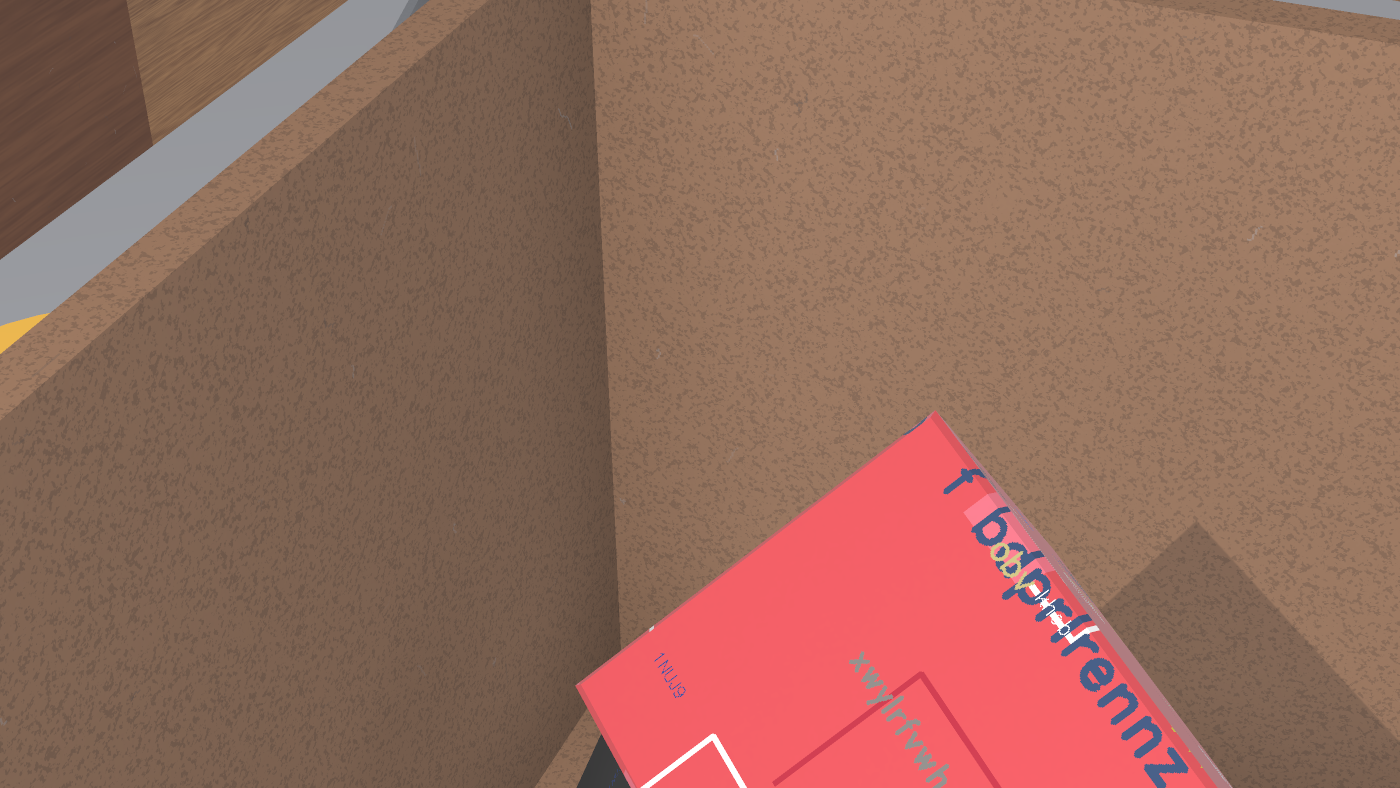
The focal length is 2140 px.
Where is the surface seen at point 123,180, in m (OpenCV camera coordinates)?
(-0.170, -0.063, 0.631)

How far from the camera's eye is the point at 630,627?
448 millimetres

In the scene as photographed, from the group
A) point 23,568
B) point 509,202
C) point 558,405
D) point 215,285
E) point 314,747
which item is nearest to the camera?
point 23,568

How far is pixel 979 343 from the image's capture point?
0.374 metres

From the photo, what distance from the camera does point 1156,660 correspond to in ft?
1.302

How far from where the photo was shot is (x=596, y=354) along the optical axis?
0.404m

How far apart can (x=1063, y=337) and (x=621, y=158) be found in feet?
0.278

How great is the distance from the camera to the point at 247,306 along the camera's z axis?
11.25 inches

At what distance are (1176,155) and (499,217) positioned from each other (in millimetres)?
110

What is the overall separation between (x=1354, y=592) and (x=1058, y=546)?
5.3cm

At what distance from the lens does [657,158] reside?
379 millimetres

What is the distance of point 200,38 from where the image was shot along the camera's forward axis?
2838mm

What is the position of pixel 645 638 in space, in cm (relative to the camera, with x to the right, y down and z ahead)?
(-0.5, 2.5, 21.5)

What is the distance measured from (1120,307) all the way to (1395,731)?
0.316 feet

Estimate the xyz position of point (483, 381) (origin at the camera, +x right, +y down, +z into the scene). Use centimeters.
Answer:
(-3.6, -0.2, 36.0)

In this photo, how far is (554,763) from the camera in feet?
1.408

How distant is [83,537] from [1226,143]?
0.599 ft

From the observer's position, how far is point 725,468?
0.413 meters

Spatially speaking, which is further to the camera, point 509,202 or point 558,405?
point 558,405

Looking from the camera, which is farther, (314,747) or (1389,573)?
(1389,573)

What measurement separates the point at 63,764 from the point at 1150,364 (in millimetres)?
189

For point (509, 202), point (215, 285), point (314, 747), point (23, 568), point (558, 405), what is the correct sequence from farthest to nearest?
point (558, 405) → point (509, 202) → point (314, 747) → point (215, 285) → point (23, 568)

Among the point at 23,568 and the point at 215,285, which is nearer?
the point at 23,568
